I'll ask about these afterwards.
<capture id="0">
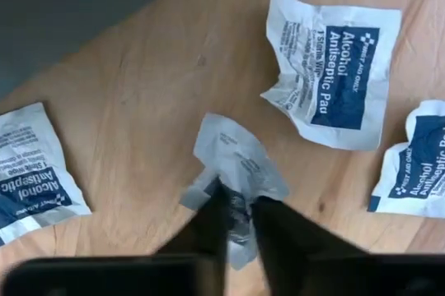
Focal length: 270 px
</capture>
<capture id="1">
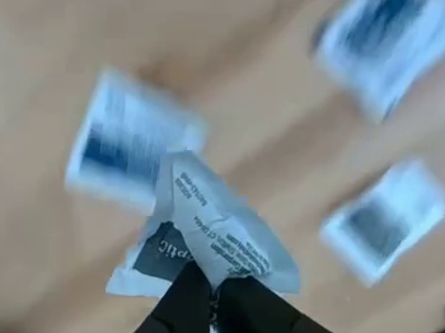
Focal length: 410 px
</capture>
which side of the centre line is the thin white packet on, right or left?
right
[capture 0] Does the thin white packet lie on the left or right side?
right
